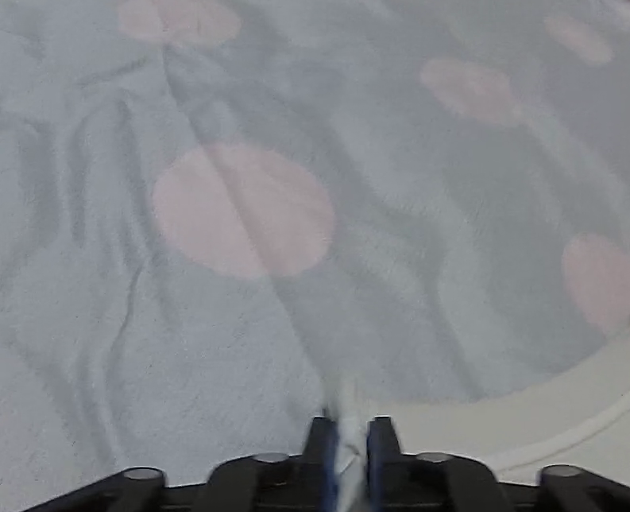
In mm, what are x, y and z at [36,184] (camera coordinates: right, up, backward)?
(-112, 30, -218)

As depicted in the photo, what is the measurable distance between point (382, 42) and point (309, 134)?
0.388 feet

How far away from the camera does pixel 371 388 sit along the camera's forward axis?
19.9 centimetres

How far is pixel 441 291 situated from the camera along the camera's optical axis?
0.770 ft

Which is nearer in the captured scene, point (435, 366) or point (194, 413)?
point (194, 413)

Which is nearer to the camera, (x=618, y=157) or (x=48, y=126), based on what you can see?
(x=48, y=126)

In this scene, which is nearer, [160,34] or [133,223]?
[133,223]

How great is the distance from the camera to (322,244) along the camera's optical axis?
0.23 meters

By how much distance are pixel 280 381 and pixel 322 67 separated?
7.60 inches

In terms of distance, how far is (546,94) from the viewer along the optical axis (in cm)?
37.1

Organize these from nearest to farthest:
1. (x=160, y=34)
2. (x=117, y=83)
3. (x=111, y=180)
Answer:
1. (x=111, y=180)
2. (x=117, y=83)
3. (x=160, y=34)

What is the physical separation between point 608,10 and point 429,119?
0.40 meters

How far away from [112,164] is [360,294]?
0.375ft

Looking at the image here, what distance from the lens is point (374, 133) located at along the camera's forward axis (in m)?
0.29

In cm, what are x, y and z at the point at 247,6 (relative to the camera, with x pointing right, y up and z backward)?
(-4.3, 15.5, -34.5)

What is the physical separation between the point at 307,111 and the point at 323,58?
55mm

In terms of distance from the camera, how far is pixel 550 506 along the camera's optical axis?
0.09 m

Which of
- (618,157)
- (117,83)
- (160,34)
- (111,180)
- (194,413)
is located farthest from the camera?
(618,157)

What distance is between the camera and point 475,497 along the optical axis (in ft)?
0.30

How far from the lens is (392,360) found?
0.683 ft

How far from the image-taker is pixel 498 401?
206mm

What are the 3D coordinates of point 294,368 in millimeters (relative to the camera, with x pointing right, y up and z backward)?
(-7, -37, -196)

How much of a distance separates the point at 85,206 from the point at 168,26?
0.14 metres
